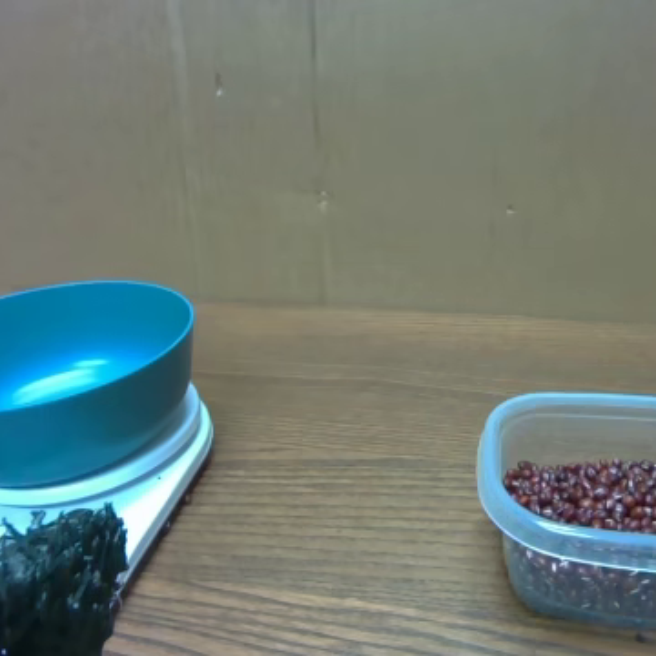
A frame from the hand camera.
How far in the gripper's pointing direction does the blue bowl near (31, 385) lie beyond the fingertips (inches)?
=> 10.9
Sideways move to line up with the blue bowl, please. I need it in inches. Positive means left.
=> 10.4
